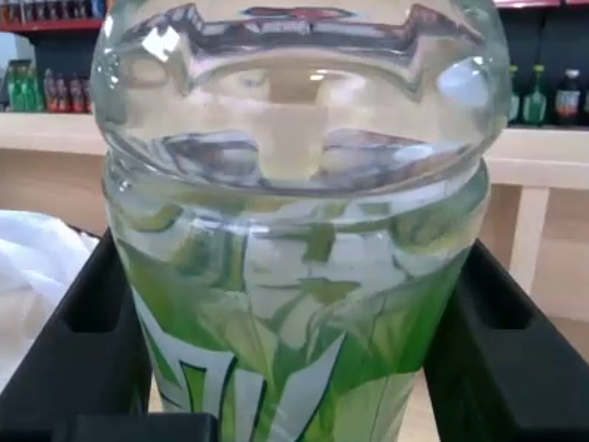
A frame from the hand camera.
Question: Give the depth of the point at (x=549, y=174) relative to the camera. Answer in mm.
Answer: 365 millimeters.

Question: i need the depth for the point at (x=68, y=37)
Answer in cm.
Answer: 219.2 centimeters.

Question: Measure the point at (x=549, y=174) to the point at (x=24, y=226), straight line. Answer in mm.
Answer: 431 millimeters.

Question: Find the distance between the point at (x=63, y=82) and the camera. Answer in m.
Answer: 2.206 meters.

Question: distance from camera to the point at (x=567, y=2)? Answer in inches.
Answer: 63.0 inches.

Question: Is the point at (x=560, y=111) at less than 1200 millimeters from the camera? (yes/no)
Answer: No.

